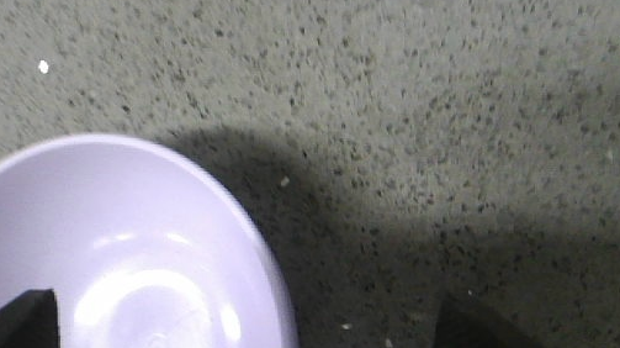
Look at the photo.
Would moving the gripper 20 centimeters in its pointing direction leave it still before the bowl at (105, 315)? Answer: No
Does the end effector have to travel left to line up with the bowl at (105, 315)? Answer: Yes
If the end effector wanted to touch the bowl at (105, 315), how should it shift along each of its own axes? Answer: Left 5.0 centimeters, then down 5.0 centimeters, then forward 8.6 centimeters
